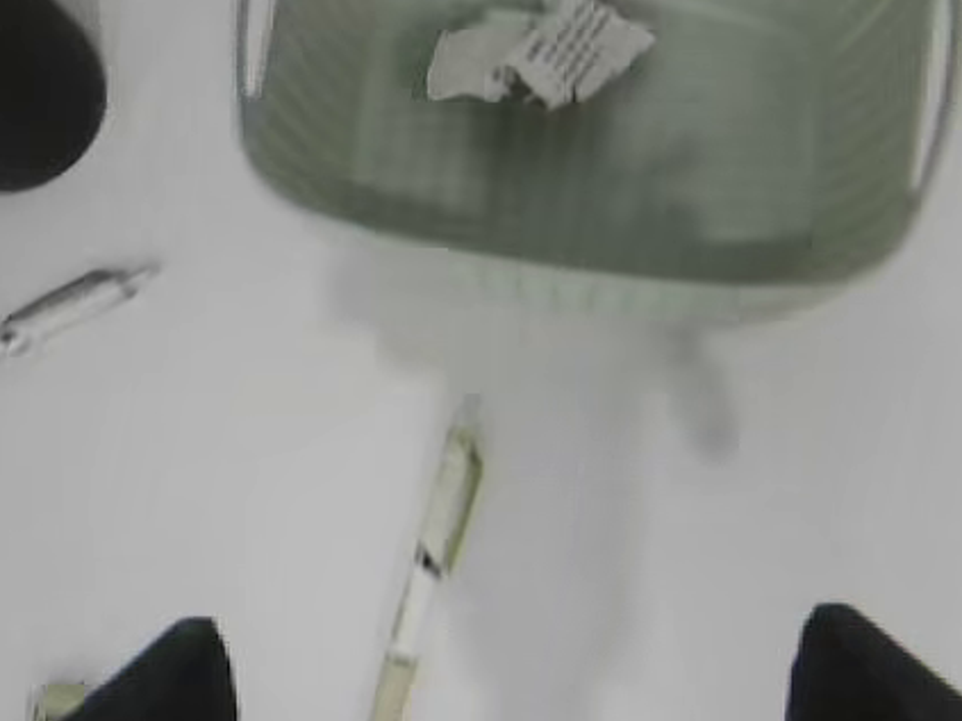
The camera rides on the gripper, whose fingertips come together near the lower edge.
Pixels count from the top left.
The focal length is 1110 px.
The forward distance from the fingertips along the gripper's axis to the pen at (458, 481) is 26.0 centimeters.
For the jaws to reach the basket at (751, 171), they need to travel 9.3 centimeters right, 0.0 centimeters up and 31.4 centimeters forward.
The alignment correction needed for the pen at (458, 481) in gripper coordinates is 1.6 centimeters left and 9.8 centimeters down.
